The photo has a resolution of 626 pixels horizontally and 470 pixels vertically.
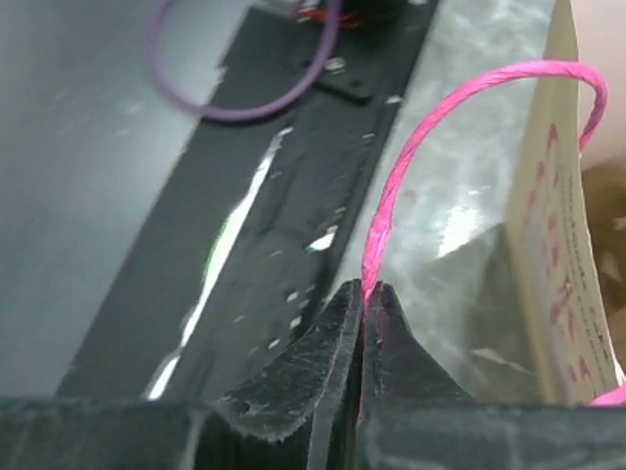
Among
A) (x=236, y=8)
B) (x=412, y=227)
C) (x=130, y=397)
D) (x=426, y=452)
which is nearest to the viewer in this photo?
(x=426, y=452)

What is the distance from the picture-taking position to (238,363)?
1.247ft

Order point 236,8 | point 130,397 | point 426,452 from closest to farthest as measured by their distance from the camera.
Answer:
point 426,452
point 130,397
point 236,8

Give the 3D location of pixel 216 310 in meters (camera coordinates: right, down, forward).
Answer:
(-0.060, 0.047, 0.390)

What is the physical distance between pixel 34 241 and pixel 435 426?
1.326 feet

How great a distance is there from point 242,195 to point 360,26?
17.4 cm

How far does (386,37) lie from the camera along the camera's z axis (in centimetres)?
47.8

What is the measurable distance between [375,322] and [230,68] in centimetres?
37.6

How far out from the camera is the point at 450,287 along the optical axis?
16.31 inches

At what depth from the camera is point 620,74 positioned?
258 millimetres

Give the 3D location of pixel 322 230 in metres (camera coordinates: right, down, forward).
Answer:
(0.007, -0.003, 0.419)

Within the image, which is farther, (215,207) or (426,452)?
(215,207)

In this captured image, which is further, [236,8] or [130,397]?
[236,8]

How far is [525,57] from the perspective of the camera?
49.6 cm

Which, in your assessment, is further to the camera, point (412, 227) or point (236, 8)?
point (236, 8)

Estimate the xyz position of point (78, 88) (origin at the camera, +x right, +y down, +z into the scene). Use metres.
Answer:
(-0.161, -0.102, 0.437)

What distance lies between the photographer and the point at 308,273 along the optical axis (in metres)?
0.406

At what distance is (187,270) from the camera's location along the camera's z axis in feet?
1.299

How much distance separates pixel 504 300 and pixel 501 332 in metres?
0.023

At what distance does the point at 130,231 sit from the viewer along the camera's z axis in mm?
403

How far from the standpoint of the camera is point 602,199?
1.243ft

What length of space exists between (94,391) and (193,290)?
0.080 metres

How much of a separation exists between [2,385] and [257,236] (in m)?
0.169
